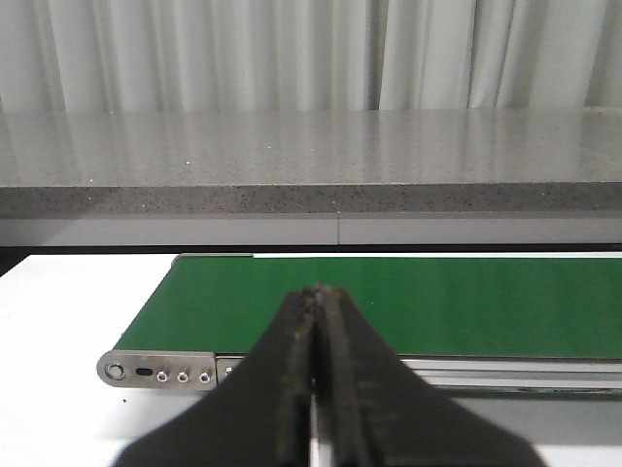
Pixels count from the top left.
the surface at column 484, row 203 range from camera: 23.4 in
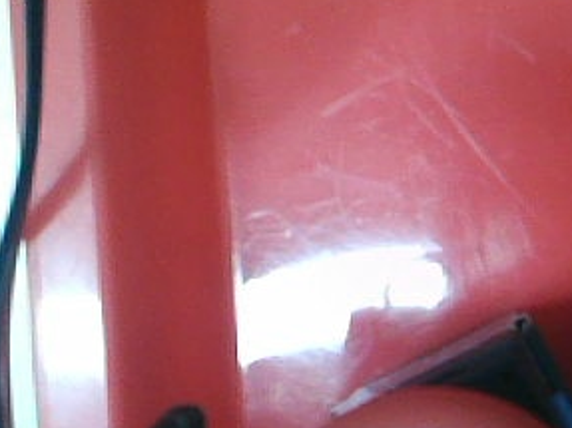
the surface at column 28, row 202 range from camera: 6.2 in
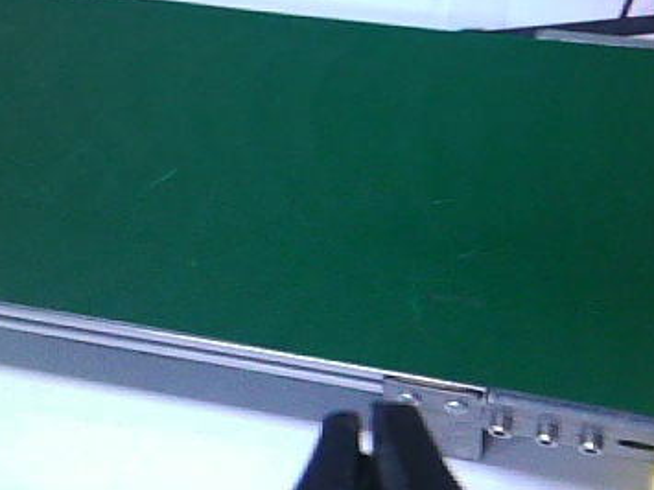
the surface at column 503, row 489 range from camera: 13.3 in
